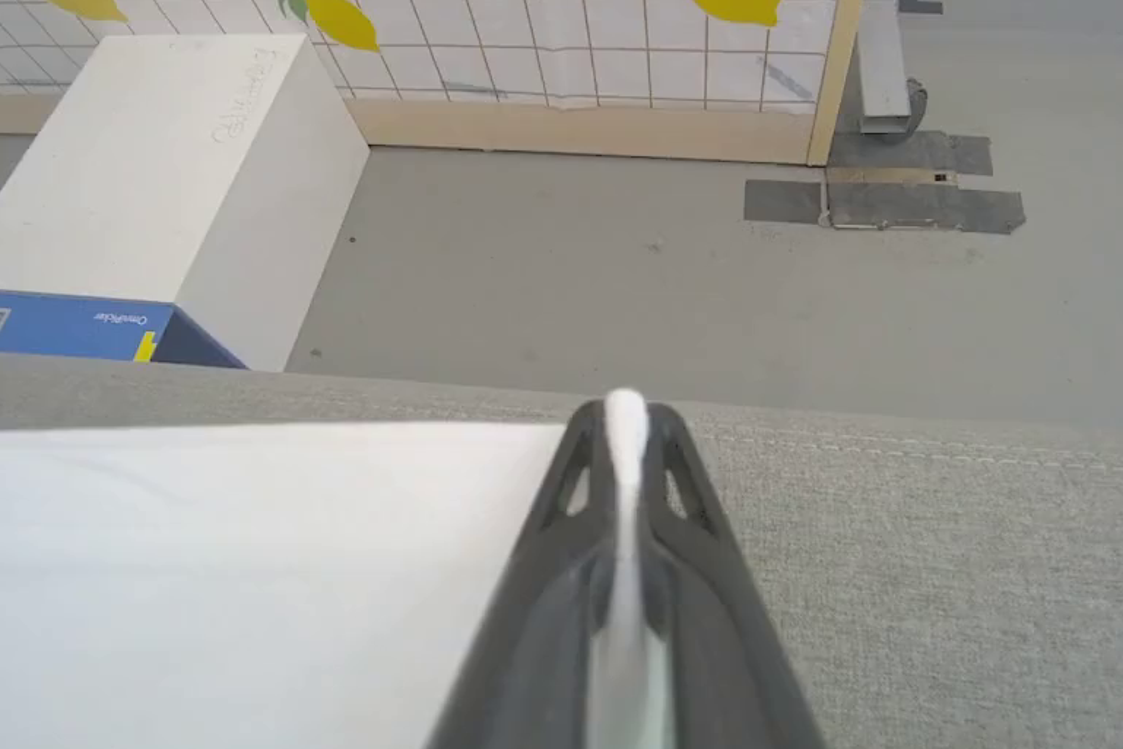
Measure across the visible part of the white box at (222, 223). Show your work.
True size: about 27.6 cm
Opposite edges: (51, 114), (317, 284)
Apparent size = sqrt((317 - 51)^2 + (284 - 114)^2) = 316 px
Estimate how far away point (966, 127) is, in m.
0.683
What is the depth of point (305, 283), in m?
0.676
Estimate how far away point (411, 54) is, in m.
0.645
